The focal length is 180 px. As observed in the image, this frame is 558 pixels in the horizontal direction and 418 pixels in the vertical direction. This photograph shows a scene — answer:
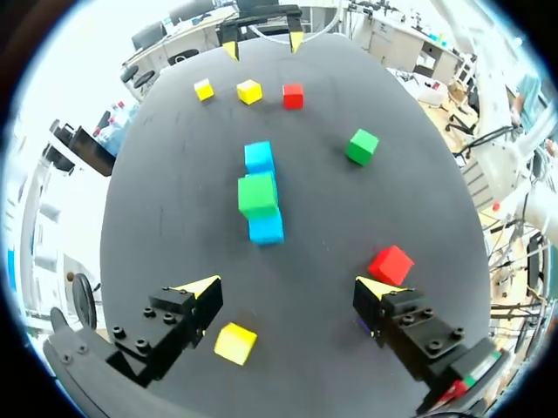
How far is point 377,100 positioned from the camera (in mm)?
268

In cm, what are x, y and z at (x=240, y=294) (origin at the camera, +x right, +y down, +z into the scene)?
(-5.1, 8.8, 17.8)

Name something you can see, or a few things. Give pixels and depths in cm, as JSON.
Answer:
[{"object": "red cube", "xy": [391, 264], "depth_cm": 15.2}]

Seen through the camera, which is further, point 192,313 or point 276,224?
point 276,224

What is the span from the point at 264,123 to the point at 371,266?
24.3cm

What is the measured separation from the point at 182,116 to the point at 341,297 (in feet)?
1.307

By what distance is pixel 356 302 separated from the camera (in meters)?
0.099

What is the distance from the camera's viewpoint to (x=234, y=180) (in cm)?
22.3

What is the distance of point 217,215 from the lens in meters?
0.209

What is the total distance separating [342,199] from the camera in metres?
0.207

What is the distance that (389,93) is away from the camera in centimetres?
27.7

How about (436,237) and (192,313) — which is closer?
(192,313)

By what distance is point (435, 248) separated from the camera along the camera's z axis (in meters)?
0.179

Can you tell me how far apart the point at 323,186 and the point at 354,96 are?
0.684ft

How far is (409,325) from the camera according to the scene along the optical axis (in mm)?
50

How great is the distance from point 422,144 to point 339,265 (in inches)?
9.79

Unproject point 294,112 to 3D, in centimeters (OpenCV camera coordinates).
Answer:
(1.1, -15.8, 25.8)

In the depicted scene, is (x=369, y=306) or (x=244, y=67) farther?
(x=244, y=67)
